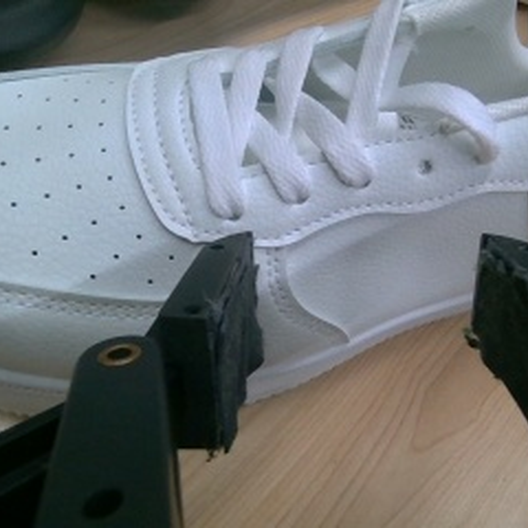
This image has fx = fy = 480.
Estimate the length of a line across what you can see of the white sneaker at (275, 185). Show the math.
Real span: about 10.1 cm
Endpoints: (251, 50), (311, 377)
Span in the image = sqrt((311 - 251)^2 + (377 - 50)^2) = 332 px
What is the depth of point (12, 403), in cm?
11.9
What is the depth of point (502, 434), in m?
0.19
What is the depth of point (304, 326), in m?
0.14
